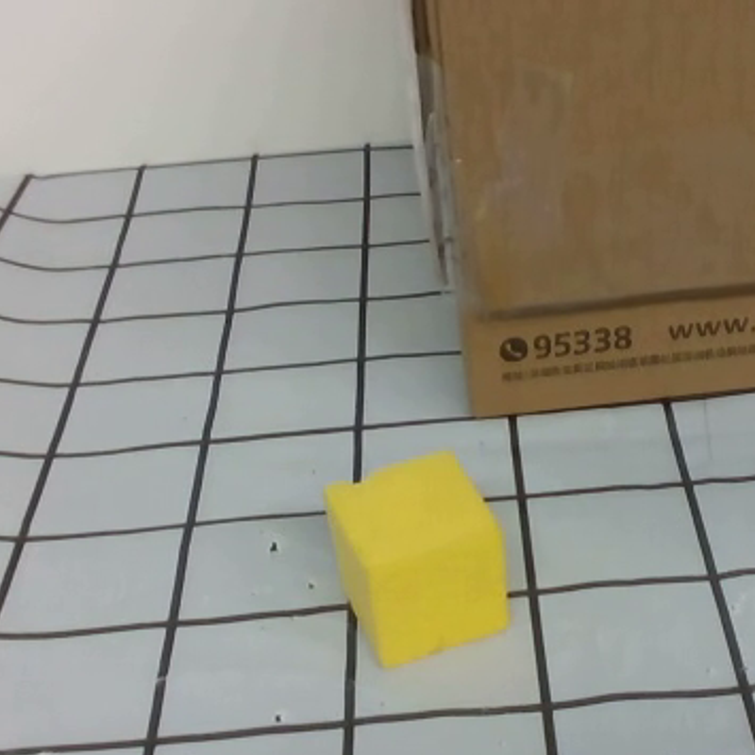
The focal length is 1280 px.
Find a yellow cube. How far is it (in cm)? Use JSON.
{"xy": [415, 532], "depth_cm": 31.5}
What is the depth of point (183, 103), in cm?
55.4
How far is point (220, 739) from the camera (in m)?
0.32
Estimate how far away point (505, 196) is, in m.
0.35
